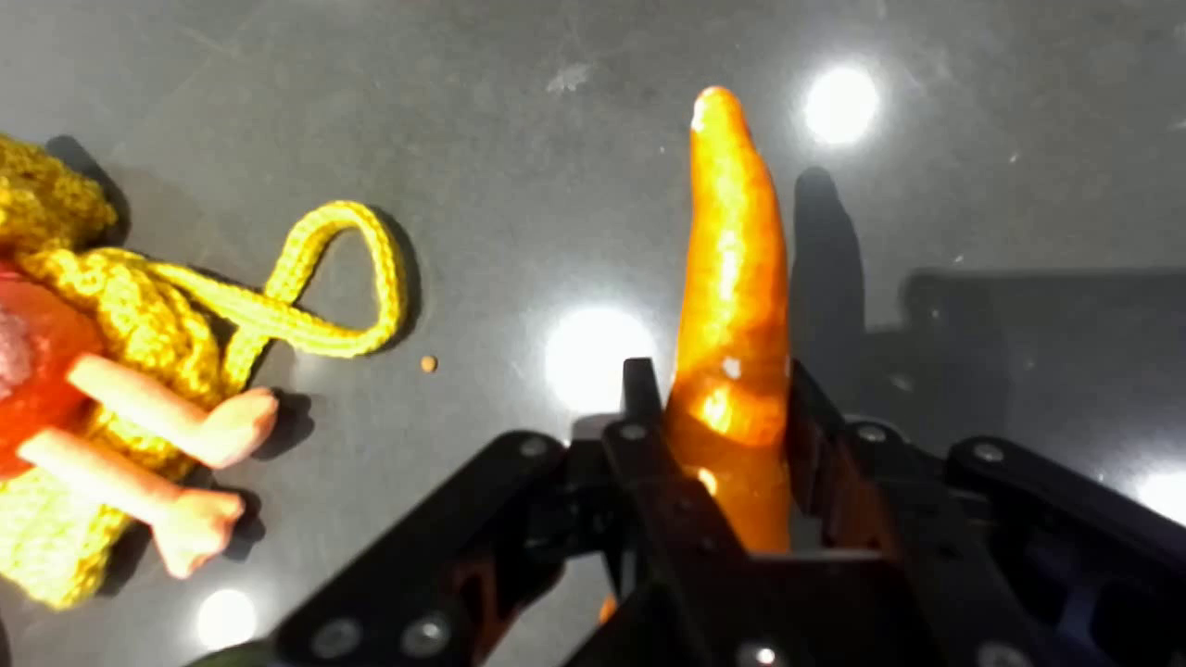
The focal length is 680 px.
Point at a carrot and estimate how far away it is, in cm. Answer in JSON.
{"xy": [726, 404], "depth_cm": 14.7}
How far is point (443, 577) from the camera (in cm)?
8.9
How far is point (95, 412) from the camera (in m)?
0.26
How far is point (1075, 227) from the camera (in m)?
0.21
